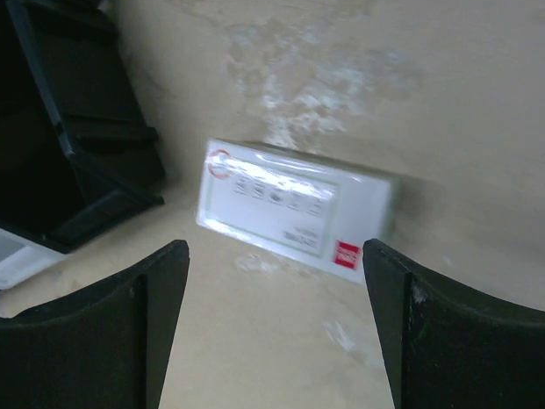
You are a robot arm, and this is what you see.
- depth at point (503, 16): 16.6 cm
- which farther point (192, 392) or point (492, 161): point (192, 392)
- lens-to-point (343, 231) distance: 18.0 cm
